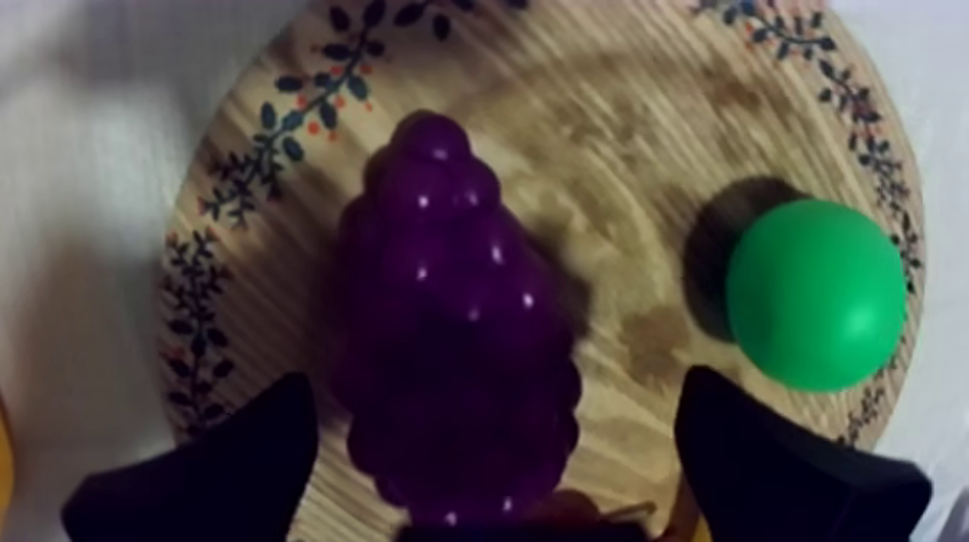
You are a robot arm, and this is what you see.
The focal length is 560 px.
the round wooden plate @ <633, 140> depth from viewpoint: 179 mm.
